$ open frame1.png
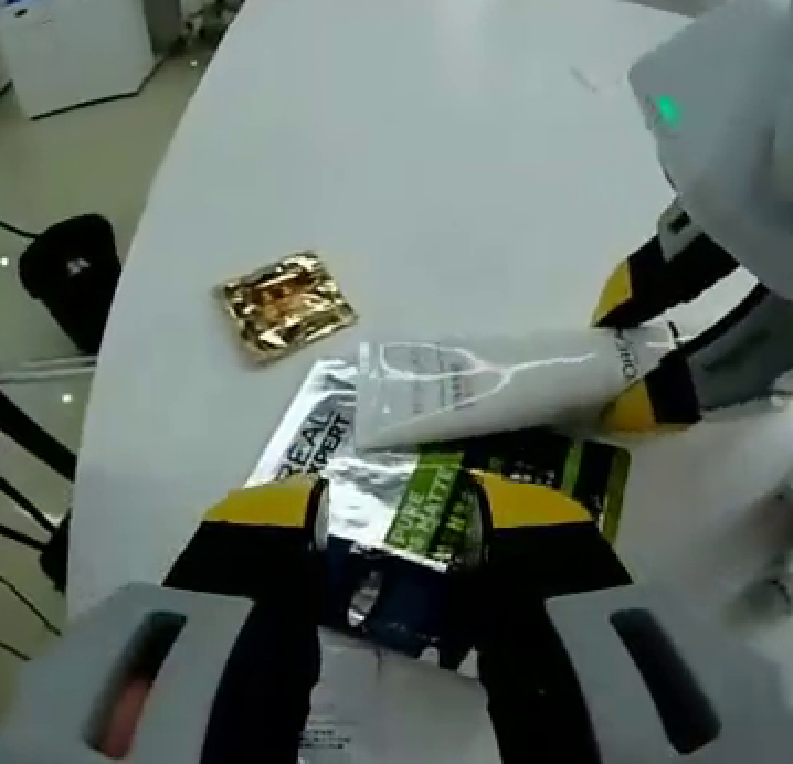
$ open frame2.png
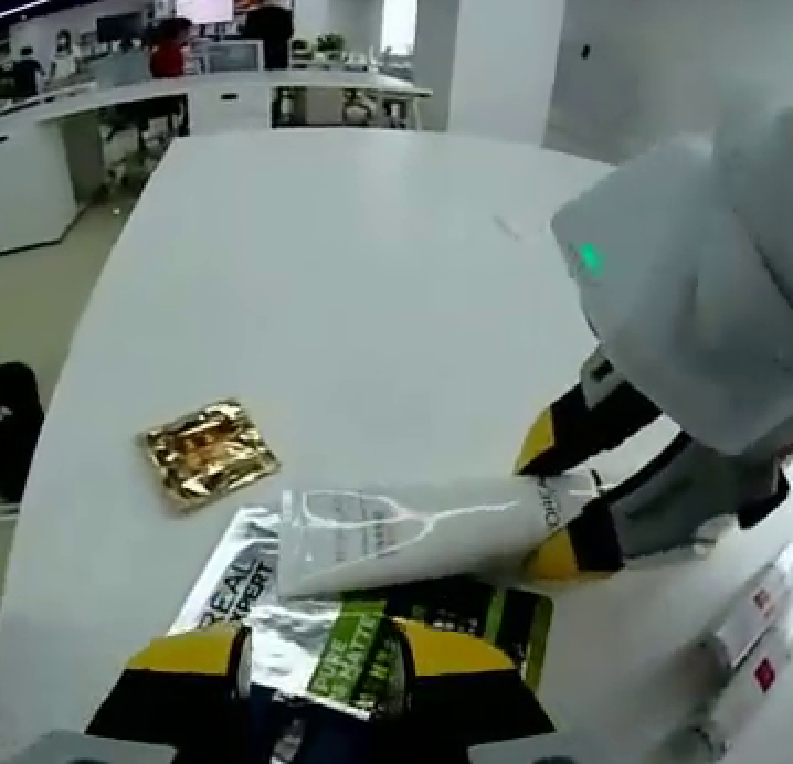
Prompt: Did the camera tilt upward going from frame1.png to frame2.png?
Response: yes

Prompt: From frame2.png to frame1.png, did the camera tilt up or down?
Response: down

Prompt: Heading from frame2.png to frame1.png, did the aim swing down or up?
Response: down

